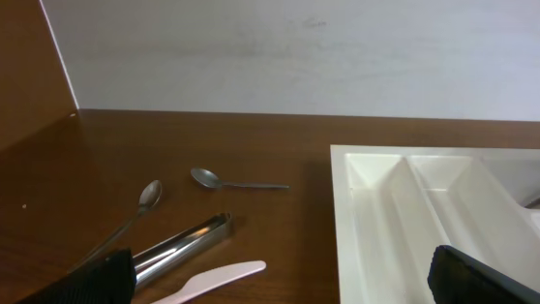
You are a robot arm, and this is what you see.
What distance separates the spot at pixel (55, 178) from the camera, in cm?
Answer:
Somewhere near 47.1 centimetres.
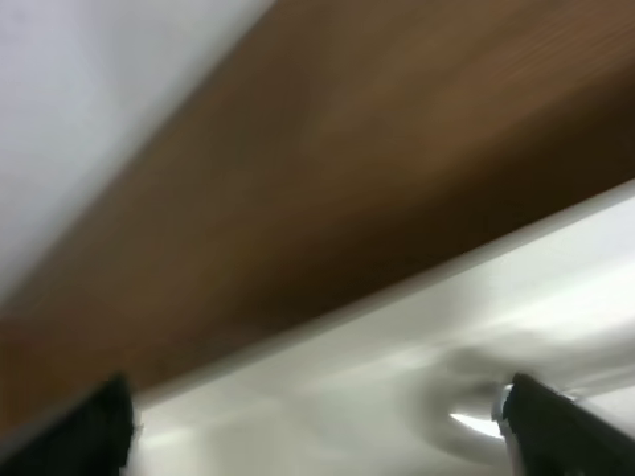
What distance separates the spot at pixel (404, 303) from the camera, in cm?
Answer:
Somewhere near 16.1 centimetres.
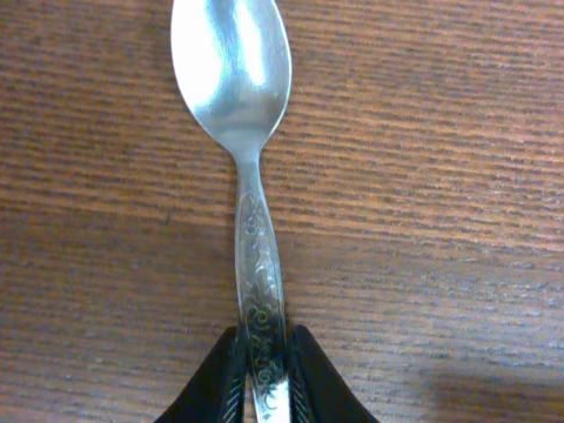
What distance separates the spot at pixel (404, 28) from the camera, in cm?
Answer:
Somewhere near 10.2 centimetres.
